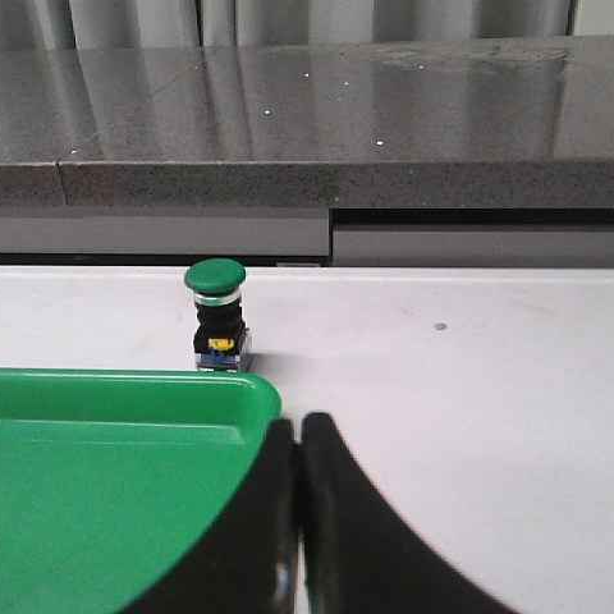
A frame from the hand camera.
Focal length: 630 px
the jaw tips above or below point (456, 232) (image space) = below
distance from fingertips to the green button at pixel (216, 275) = 27.5 cm
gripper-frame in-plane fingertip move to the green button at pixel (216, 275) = 5.2 cm left and 5.4 cm down
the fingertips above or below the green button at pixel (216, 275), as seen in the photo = below
